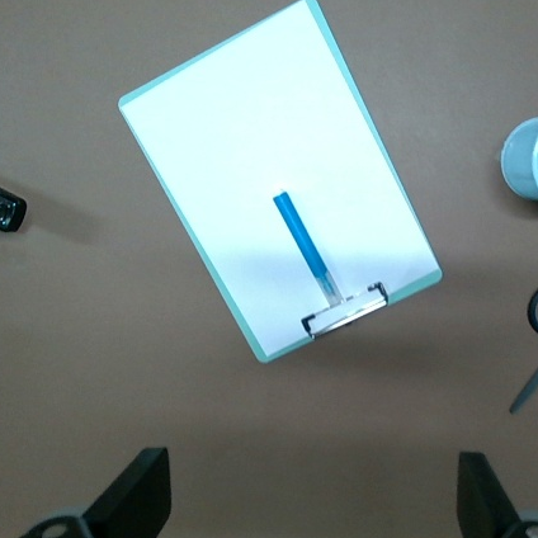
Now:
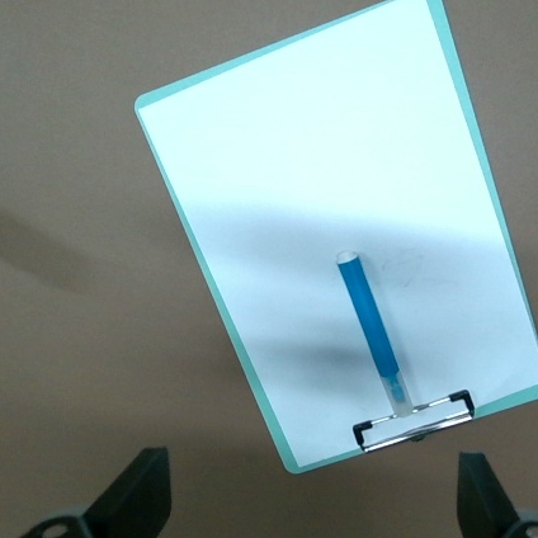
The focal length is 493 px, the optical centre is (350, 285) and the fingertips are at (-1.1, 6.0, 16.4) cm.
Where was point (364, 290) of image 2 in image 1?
[293, 215]
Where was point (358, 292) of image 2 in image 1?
[289, 217]
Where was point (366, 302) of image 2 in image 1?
[296, 224]
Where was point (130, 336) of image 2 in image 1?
[135, 273]
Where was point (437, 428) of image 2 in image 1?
[362, 314]
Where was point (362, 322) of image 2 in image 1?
[295, 238]
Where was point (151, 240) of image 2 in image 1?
[142, 201]
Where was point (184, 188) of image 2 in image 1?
[161, 161]
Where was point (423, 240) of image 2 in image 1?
[330, 174]
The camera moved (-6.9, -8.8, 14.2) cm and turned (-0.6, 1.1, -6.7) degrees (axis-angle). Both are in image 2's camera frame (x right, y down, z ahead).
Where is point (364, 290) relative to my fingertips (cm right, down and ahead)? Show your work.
Same point in image 1: (293, 215)
Lens distortion: small
Corrected for the turn = (293, 215) rotated by (0.6, -1.1, 6.7) degrees = (292, 203)
Parallax in y = 203 - 290 = -87 px
Pixels from centre = 203 - 285 = -82 px
Depth = (focal length × move down - pixels from centre × move ahead) / parallax = (493 × (-8.8) - (-82) × 14.2) / (-87) = (-4338.4 - (-1164.4)) / (-87) = -3174 / (-87) = 36.5 cm
Right of the camera = (x - centre x) × depth / focal length = (364 - 350) × 36.5 / 493 = 1.0 cm
Down from the camera = (y - centre y) × depth / focal length = (290 - 285) × 36.5 / 493 = 0.4 cm
Offset = (right, down, depth) - fingertips = (1.0, 0.4, 36.5) - (-1.1, 6.0, 16.4) = (2.1, -5.6, 20.1) cm
Would the fingertips close on that exact spot? no
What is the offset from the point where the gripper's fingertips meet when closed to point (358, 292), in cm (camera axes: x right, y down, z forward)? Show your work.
Same point in image 1: (289, 217)
Lens distortion: small
Corrected for the turn = (289, 217) rotated by (0.6, -1.1, 6.7) degrees = (288, 204)
Parallax in y = 204 - 292 = -88 px
Pixels from centre = 204 - 285 = -81 px
Depth = (focal length × move down - pixels from centre × move ahead) / parallax = (493 × (-8.8) - (-81) × 14.2) / (-88) = (-4338.4 - (-1150.2)) / (-88) = -3188.2 / (-88) = 36.2 cm
Right of the camera = (x - centre x) × depth / focal length = (358 - 350) × 36.2 / 493 = 0.6 cm
Down from the camera = (y - centre y) × depth / focal length = (292 - 285) × 36.2 / 493 = 0.5 cm
Offset = (right, down, depth) - fingertips = (0.6, 0.5, 36.2) - (-1.1, 6.0, 16.4) = (1.7, -5.5, 19.8) cm
Would the fingertips close on that exact spot? no
